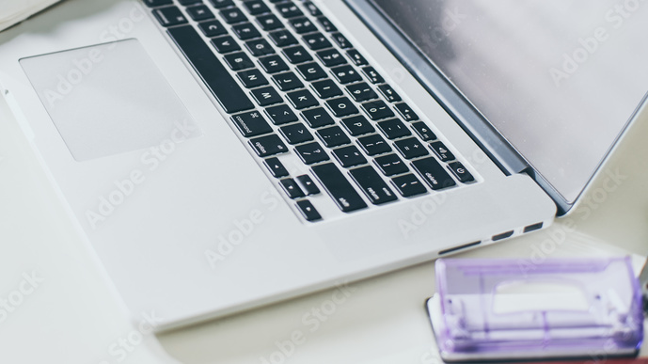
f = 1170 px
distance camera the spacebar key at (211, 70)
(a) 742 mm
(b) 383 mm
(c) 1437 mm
(a)
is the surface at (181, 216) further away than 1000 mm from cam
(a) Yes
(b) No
(b)
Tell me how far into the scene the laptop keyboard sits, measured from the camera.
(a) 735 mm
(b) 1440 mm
(a)
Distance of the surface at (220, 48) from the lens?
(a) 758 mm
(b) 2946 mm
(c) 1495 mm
(a)
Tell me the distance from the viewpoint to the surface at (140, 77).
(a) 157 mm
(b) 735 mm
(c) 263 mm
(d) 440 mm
(b)
